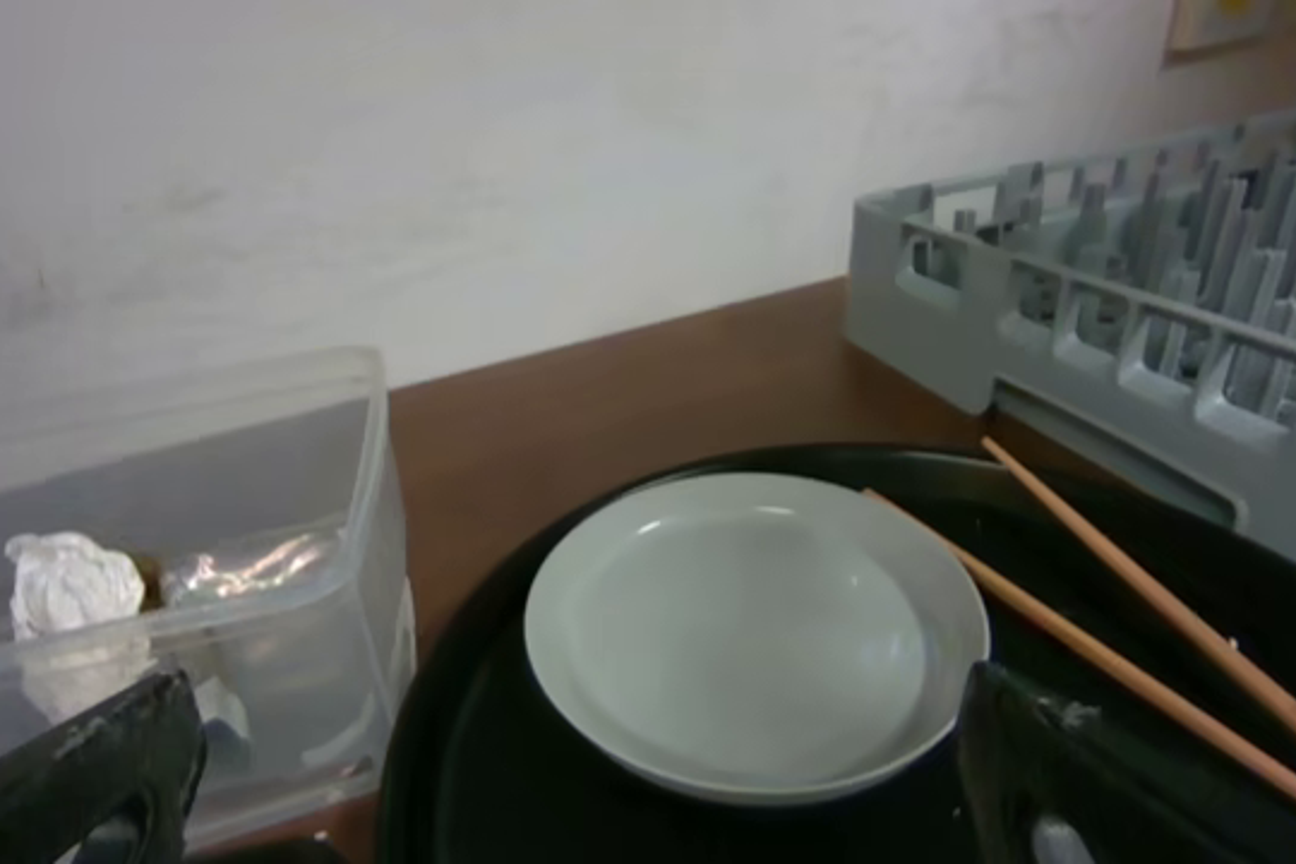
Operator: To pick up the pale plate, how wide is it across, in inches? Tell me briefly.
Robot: Approximately 7 inches.
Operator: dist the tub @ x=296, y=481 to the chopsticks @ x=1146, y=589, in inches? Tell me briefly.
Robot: They're about 16 inches apart.
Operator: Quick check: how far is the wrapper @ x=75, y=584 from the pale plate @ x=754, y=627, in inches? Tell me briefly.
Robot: Estimated: 12 inches.
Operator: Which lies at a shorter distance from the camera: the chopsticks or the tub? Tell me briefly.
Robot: The chopsticks, it seems.
